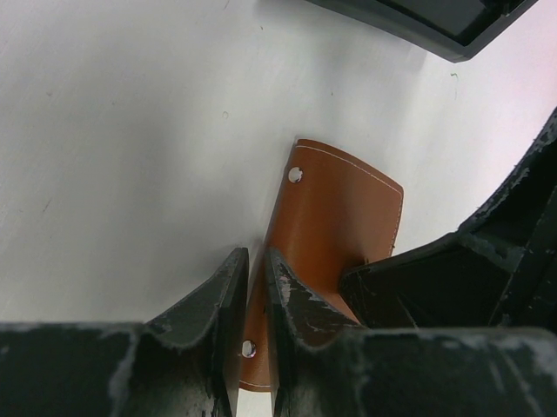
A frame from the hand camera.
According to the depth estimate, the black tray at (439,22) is 6.4 inches from the camera.
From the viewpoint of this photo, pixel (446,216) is 10.5 inches away.
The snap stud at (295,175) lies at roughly 6.3 inches from the camera.
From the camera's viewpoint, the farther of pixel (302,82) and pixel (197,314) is pixel (302,82).
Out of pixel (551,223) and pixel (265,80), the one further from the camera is pixel (265,80).
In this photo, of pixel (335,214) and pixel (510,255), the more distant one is pixel (335,214).
